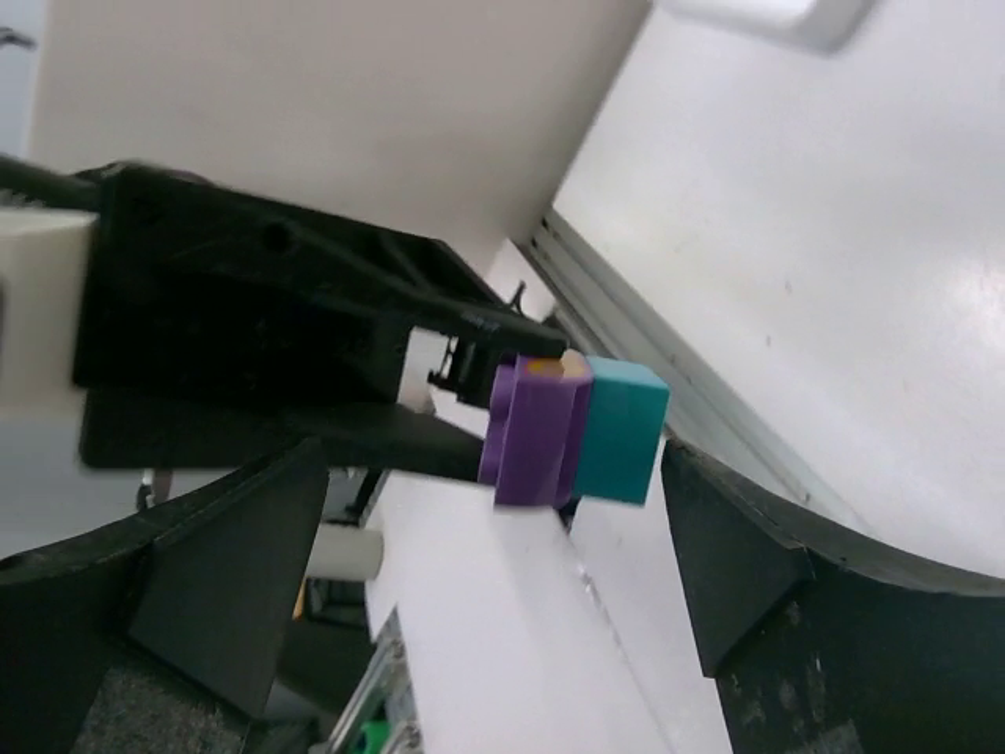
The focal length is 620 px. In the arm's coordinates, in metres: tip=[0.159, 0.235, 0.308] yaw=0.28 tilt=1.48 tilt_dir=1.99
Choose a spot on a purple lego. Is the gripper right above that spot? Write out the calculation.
Purple lego: at (539, 404)
Spot straight below the gripper: (491, 451)
Error right in the picture ~ 0.019 m
Error up in the picture ~ 0.005 m
Picture right, in the arm's axes = (cos(yaw), sin(yaw)) = (cos(0.28), sin(0.28)) = (0.961, 0.276)
Picture up, in the arm's axes = (-sin(yaw), cos(yaw)) = (-0.276, 0.961)
Move = error right * picture right + error up * picture up = 0.019 * (0.961, 0.276) + 0.005 * (-0.276, 0.961) = (0.017, 0.010) m
Goal = tip + move = (0.159, 0.235) + (0.017, 0.010) = (0.176, 0.245) m
Length of the move = sqrt(0.017**2 + 0.010**2) = 0.01972 m
Lined up (within 0.02 m)? 0.01972 < 0.02, so yes
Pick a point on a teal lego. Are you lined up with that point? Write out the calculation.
Teal lego: at (630, 399)
Spot straight below the gripper: (491, 451)
Error right in the picture ~ 0.024 m
Error up in the picture ~ 0.011 m
Picture right, in the arm's axes = (cos(yaw), sin(yaw)) = (cos(0.28), sin(0.28)) = (0.961, 0.276)
Picture up, in the arm's axes = (-sin(yaw), cos(yaw)) = (-0.276, 0.961)
Move = error right * picture right + error up * picture up = 0.024 * (0.961, 0.276) + 0.011 * (-0.276, 0.961) = (0.020, 0.017) m
Goal = tip + move = (0.159, 0.235) + (0.020, 0.017) = (0.179, 0.252) m
Length of the move = sqrt(0.020**2 + 0.017**2) = 0.026 m
Lined up (within 0.02 m)? 0.026 >= 0.02, so no
